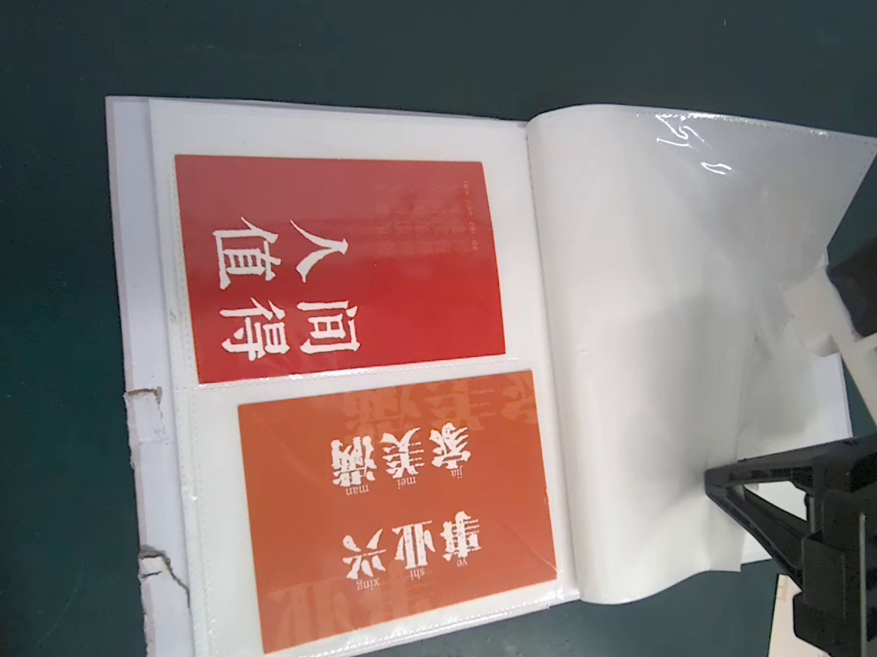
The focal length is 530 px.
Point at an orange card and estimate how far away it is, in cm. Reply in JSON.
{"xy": [395, 482], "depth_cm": 24.4}
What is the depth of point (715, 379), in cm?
30.1
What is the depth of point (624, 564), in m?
0.27
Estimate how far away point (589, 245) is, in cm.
27.1
